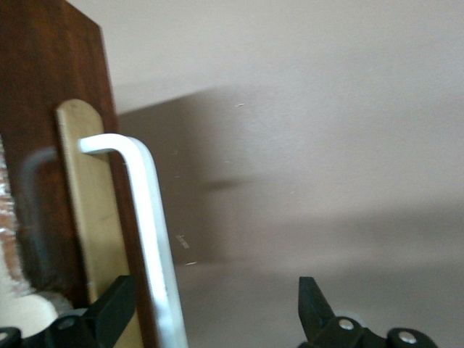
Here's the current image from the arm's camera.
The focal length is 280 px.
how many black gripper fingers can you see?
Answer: there are two black gripper fingers at the bottom of the photo.
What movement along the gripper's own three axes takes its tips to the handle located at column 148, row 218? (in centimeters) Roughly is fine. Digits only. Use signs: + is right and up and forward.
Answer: (-3, +4, -2)
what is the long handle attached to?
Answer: it's attached to a light tan strip on the dark brown wooden panel.
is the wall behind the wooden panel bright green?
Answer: no, it's a greyish off-white.
